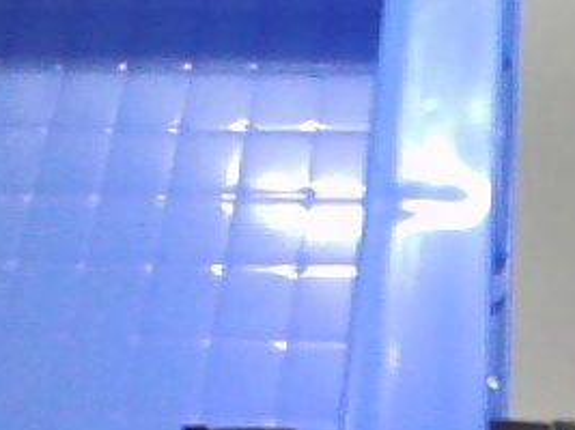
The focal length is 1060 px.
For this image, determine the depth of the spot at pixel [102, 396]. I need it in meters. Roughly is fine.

0.29 meters

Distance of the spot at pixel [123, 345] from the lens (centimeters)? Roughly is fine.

29 centimeters

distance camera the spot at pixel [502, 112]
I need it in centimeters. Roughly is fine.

15 centimeters

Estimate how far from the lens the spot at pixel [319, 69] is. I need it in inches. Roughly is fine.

13 inches

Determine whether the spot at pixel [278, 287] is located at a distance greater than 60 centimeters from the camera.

no

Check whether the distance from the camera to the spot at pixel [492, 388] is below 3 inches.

no

